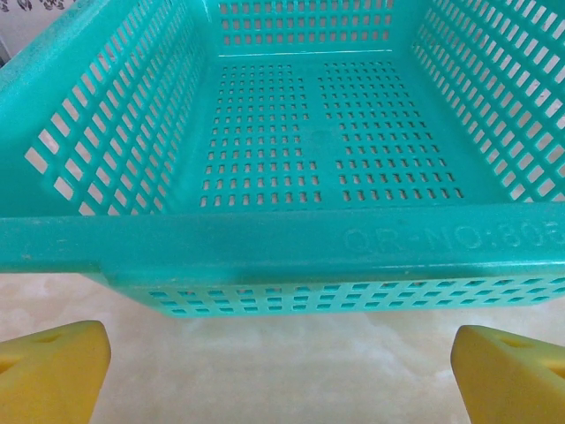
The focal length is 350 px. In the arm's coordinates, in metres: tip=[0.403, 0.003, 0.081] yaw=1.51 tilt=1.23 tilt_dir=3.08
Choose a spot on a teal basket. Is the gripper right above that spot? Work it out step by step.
Teal basket: pixel (279, 156)
Spot straight below the gripper: (279, 341)
Error right in the picture ≈ -0.001 m
Error up in the picture ≈ 0.159 m
Picture right, in the arm's axes = (cos(yaw), sin(yaw)) = (cos(1.51), sin(1.51)) = (0.061, 0.998)
Picture up, in the arm's axes = (-sin(yaw), cos(yaw)) = (-0.998, 0.061)
Move = error right * picture right + error up * picture up = -0.001 * (0.061, 0.998) + 0.159 * (-0.998, 0.061) = (-0.159, 0.009) m
Target = tip + move = (0.403, 0.003) + (-0.159, 0.009) = (0.244, 0.012) m
Distance to move = sqrt((-0.159)^2 + 0.009^2) = 0.159 m
Lined up (within 0.02 m)? 0.159 >= 0.02, so no
